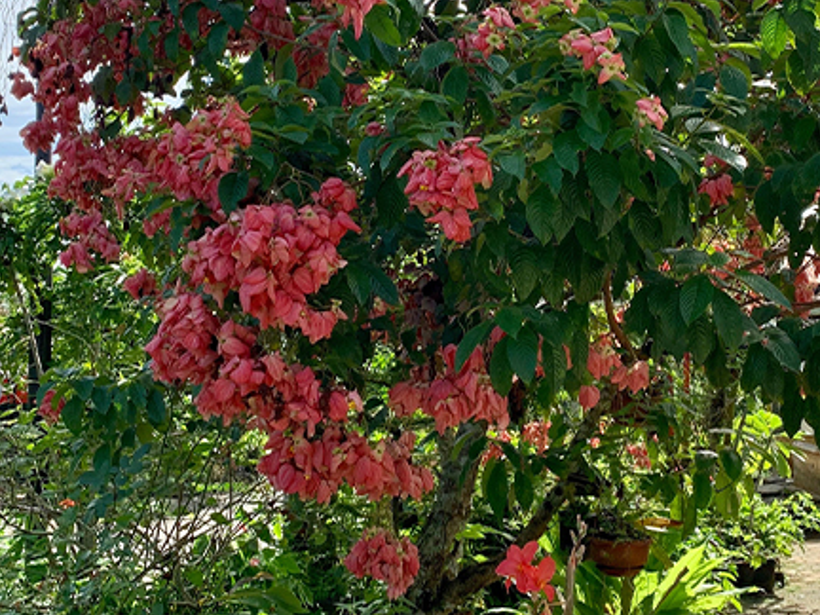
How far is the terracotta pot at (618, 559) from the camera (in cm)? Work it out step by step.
Opposite edges: (585, 555), (648, 555)
Physical size ≈ 32.4 cm
Size in the image = 648 - 585 = 63 px
Focal length ≈ 1220 px
Distance from the camera = focal length × physical size / size in the image = 1220 × 32.4 / 63 = 627.4 cm
